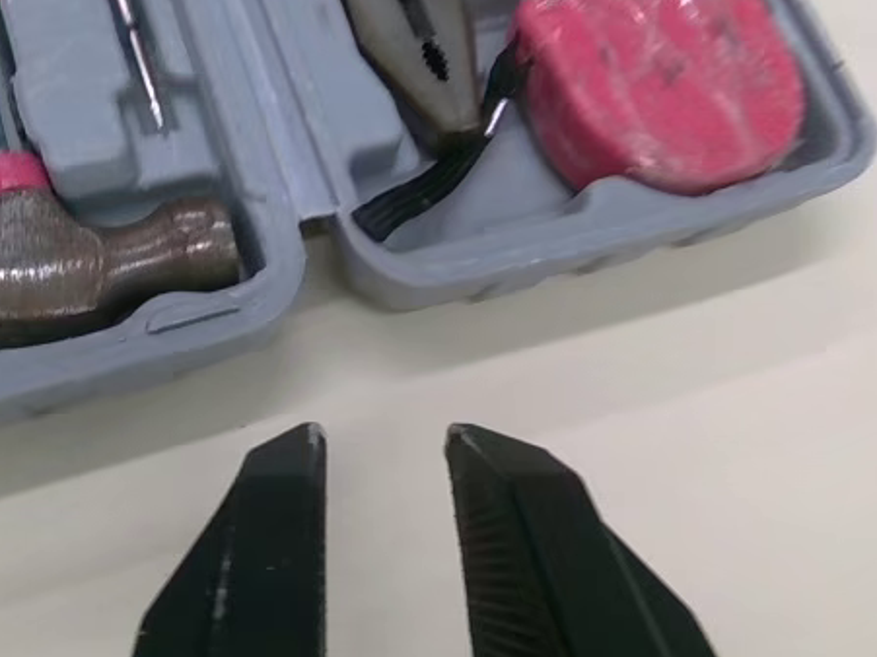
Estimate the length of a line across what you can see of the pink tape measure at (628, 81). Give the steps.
Physical size ≈ 5.6 cm
Endpoints: (528, 100), (792, 52)
Size in pixels = sqrt((792 - 528)^2 + (100 - 52)^2) = 268 px
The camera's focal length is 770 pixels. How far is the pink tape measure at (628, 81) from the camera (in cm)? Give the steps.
Depth = focal length * physical size / size in pixels = 770 * 5.6 / 268 = 16.1 cm
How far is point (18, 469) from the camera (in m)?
0.134
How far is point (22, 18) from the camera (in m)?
0.140
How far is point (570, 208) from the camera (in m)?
0.151
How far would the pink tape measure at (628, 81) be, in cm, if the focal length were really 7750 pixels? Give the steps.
Depth = focal length * physical size / size in pixels = 7750 * 5.6 / 268 = 161.9 cm
